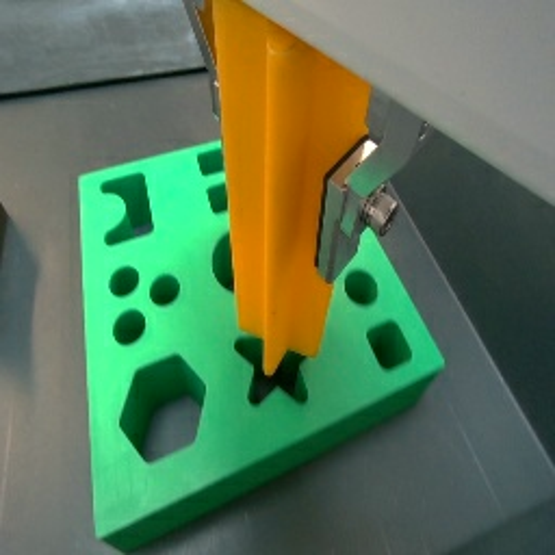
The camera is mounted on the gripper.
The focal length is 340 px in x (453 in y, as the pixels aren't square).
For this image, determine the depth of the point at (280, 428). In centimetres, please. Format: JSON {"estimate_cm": 20.7}
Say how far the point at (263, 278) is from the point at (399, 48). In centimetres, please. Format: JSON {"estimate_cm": 11.6}
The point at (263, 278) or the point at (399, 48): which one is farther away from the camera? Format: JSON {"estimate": "point at (263, 278)"}
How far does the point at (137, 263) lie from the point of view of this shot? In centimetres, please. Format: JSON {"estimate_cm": 25.9}
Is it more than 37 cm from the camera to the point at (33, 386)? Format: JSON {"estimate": false}
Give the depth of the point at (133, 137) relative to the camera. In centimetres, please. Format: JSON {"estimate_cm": 41.0}
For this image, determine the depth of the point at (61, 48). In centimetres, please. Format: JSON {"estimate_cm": 44.0}
